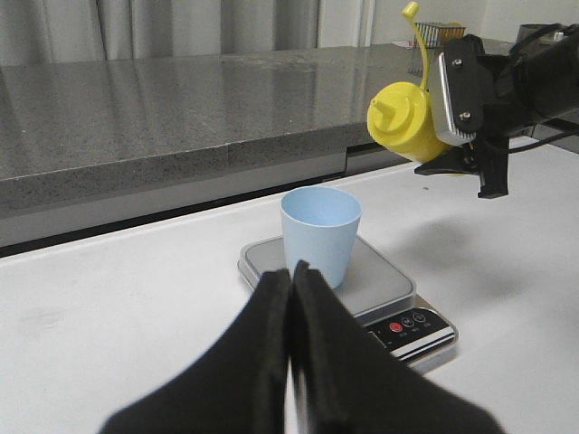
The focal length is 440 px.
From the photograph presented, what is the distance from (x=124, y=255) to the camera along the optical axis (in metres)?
0.530

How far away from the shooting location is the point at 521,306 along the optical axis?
18.72 inches

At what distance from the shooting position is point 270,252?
0.481 m

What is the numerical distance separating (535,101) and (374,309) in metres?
0.221

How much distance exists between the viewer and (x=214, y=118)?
69.4cm

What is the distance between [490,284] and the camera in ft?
1.661

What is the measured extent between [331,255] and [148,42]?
93.2cm

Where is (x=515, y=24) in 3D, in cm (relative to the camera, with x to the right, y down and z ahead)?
(76.2, -58.4, 151.7)

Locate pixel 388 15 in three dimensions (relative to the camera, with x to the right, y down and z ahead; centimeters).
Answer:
(31.4, -58.0, 142.9)

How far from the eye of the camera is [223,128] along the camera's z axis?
651mm

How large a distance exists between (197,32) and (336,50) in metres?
0.406

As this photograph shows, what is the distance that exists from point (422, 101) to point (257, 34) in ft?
3.291

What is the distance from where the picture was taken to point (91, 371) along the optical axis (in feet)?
1.250

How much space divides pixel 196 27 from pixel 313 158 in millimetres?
680

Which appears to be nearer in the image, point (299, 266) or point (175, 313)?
point (299, 266)

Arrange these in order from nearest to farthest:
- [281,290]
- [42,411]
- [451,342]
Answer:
[281,290], [42,411], [451,342]

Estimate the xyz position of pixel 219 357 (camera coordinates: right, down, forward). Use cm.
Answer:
(-1.2, 2.7, 7.5)

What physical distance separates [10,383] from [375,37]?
1362 millimetres

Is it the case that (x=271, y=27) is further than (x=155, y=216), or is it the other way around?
(x=271, y=27)

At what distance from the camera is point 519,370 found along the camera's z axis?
398 millimetres

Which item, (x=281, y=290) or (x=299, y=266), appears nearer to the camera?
(x=281, y=290)

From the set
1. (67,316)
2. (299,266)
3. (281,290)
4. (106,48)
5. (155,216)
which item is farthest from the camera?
(106,48)

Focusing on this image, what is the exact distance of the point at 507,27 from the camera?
5.060 ft
